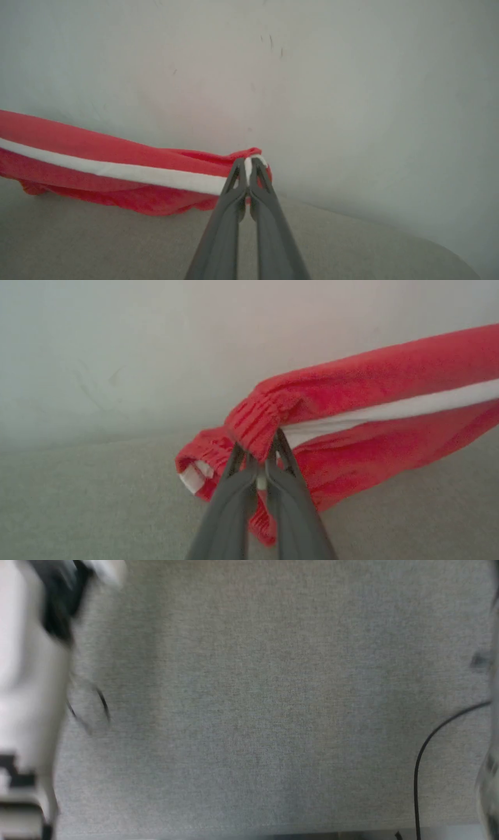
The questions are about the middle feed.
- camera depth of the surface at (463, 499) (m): 0.254
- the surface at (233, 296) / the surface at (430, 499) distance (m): 0.277
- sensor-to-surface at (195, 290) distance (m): 0.273
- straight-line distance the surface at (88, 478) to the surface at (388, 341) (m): 0.385
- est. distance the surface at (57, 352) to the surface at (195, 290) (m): 0.157
